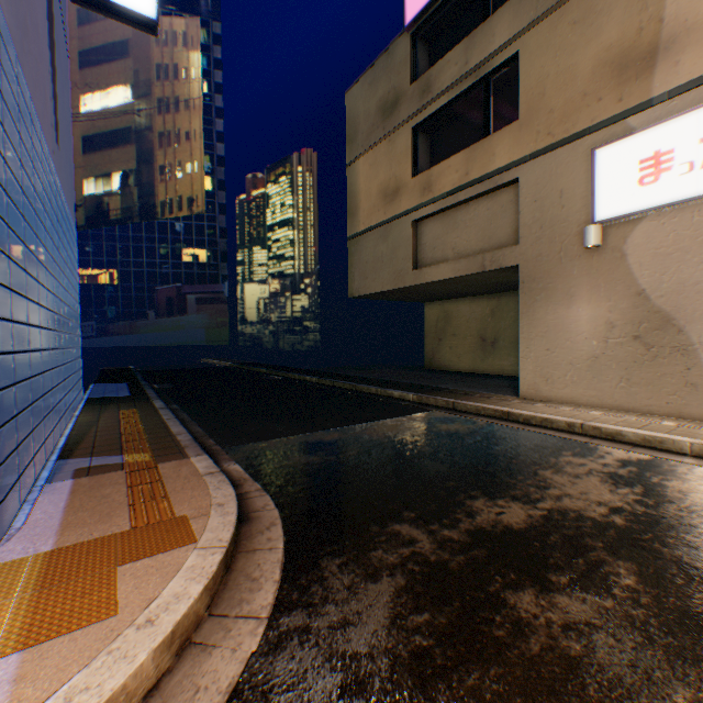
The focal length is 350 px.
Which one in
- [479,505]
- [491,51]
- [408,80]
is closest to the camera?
[479,505]

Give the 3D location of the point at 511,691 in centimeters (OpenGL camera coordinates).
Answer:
(77, -163, -169)

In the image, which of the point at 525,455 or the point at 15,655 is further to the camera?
the point at 525,455

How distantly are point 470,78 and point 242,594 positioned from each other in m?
12.3

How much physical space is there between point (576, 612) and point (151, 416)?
24.1ft

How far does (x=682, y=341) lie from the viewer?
6180mm

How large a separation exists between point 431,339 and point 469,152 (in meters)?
8.90

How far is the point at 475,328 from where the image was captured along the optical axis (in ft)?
49.2

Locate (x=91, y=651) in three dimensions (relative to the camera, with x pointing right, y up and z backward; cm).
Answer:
(-125, -145, -170)

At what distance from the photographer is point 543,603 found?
88.3 inches

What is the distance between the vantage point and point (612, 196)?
6777 millimetres

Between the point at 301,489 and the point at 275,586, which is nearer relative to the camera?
the point at 275,586

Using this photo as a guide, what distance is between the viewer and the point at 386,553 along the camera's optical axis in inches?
110

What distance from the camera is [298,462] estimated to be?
193 inches

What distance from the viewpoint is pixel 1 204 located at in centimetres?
288

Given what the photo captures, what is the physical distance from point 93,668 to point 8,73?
15.6 feet

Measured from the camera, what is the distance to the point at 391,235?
12500 millimetres

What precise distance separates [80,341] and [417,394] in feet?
29.3

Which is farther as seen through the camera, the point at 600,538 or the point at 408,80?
the point at 408,80

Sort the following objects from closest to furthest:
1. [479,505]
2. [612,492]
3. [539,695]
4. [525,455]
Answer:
1. [539,695]
2. [479,505]
3. [612,492]
4. [525,455]

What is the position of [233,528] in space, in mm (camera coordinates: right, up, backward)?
(-940, -1413, -2799)

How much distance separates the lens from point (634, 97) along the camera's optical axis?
664 cm

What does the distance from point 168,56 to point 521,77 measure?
27984 millimetres
